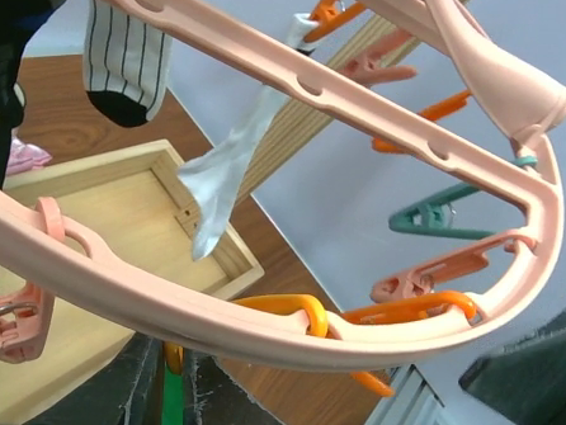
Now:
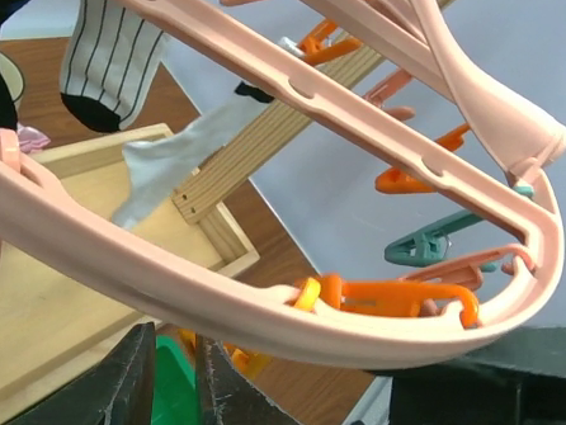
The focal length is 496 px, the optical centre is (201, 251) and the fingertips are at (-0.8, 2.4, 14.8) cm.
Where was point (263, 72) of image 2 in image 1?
[271, 73]
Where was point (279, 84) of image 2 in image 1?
[288, 83]
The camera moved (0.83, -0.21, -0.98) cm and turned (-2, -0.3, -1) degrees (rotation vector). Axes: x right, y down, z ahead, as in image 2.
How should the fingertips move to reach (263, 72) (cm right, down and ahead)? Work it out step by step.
Match in image 1: (271, 73)
Lens distortion: small
Without the rotation = (271, 73) rotated by (2, 0.3, 1) degrees = (278, 54)
Parallax in y = 54 - 72 = -18 px
Pixels from centre = 54 - 251 = -197 px
Depth = (focal length × move down - pixels from centre × move ahead) / parallax = (496 × (-0.21) - (-197) × (-0.98)) / (-18) = (-104.16 - 193.06) / (-18) = -297.22 / (-18) = 16.5 cm
Right of the camera = (x - centre x) × depth / focal length = (263 - 201) × 16.5 / 496 = 2.1 cm
Down from the camera = (y - centre y) × depth / focal length = (72 - 251) × 16.5 / 496 = -6.0 cm
Offset = (right, down, depth) - fingertips = (2.1, -6.0, 16.5) - (-0.8, 2.4, 14.8) = (2.9, -8.4, 1.7) cm
Would closing now pinch that exact spot? no
